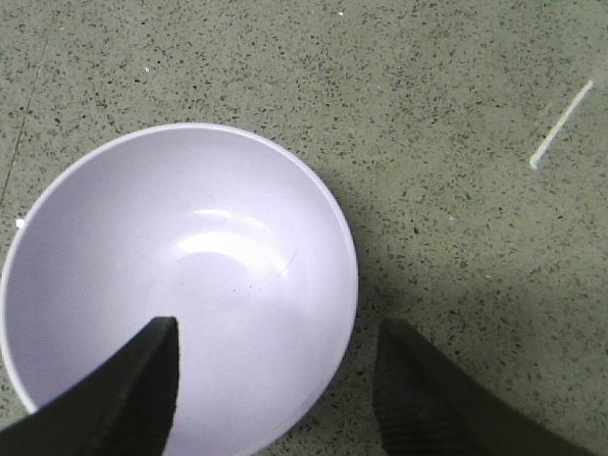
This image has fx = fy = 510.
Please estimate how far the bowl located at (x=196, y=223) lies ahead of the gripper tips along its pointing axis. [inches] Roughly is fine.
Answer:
Around 5 in.
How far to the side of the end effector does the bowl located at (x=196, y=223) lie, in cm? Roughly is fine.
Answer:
Left by 4 cm.
